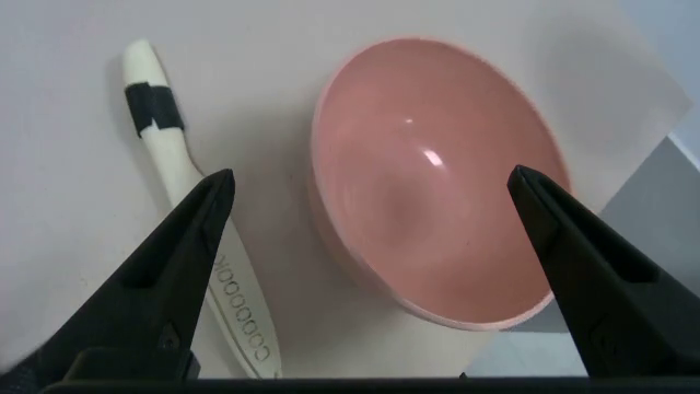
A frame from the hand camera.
<question>the depth at the white knife located at (240, 299)? Answer in mm.</question>
<answer>The white knife located at (240, 299) sits about 180mm away.</answer>
<question>Farther one, the spot at (525, 72) or the spot at (467, 347)?</question>
<answer>Probably the spot at (525, 72).</answer>
<question>How distant is the spot at (160, 294) from the white knife located at (240, 299)? Answer in mm.</question>
<answer>About 109mm.</answer>
<question>how far the spot at (467, 347) from the spot at (185, 164)
Answer in mm.</question>
<answer>That's roughly 202mm.</answer>
<question>Does the camera see the spot at (551, 45) at a greater distance than the spot at (160, 294)? Yes or no?</question>
<answer>yes</answer>
<question>Is the spot at (199, 219) at a shallower depth than the spot at (429, 26)? Yes or no?</question>
<answer>yes</answer>
<question>Is the spot at (185, 164) more than 460mm from where the picture was taken? Yes or no?</question>
<answer>no</answer>
<question>Now find how far the spot at (525, 72) is from the spot at (199, 219). Answer in mm.</question>
<answer>I get 361mm.</answer>
